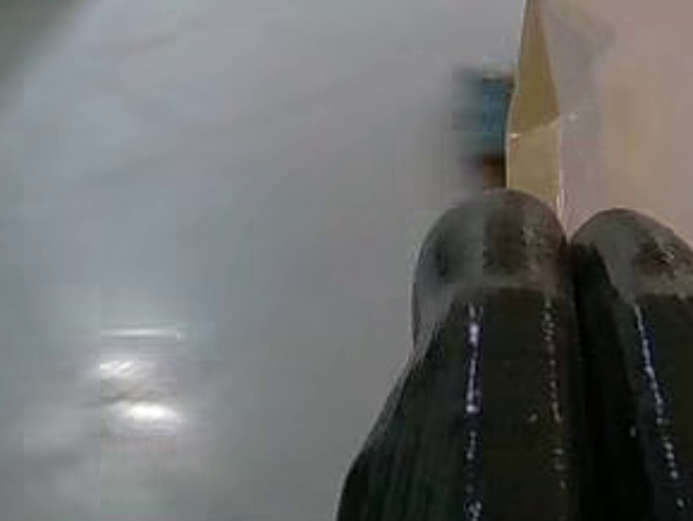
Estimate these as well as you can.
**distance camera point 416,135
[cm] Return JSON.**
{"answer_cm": 44.7}

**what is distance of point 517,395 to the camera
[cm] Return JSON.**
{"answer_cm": 6.6}

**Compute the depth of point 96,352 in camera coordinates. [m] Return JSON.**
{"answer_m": 0.311}

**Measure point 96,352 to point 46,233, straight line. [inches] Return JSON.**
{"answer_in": 3.2}

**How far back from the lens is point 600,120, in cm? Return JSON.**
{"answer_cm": 12.9}

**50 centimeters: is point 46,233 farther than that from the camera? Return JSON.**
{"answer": false}

